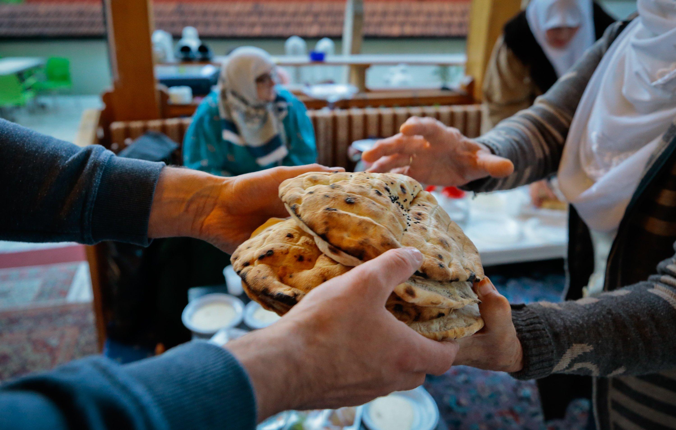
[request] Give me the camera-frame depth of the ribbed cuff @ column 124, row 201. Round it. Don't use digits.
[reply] sixty-three centimetres
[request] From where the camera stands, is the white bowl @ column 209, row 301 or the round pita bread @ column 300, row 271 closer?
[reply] the round pita bread
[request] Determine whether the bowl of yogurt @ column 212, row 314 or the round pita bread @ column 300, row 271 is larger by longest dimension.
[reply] the round pita bread
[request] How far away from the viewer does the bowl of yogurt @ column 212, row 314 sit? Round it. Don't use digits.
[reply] one hundred centimetres
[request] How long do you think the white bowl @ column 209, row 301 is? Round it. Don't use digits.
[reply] twelve centimetres
